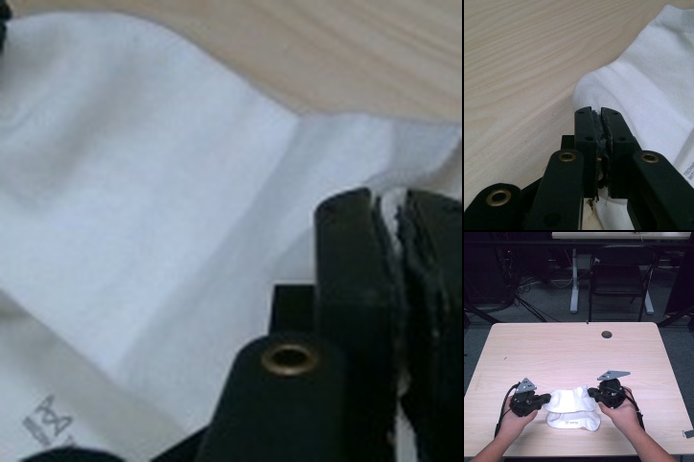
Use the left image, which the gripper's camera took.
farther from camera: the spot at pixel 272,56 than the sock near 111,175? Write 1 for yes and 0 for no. 1
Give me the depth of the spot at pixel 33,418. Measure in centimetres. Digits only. 20.6
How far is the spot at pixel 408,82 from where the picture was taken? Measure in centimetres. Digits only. 22.5
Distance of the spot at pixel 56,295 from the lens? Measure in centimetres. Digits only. 19.3
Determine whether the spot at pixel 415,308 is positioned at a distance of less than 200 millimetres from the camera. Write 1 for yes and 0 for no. 1
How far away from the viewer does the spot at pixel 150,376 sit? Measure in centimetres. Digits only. 17.7
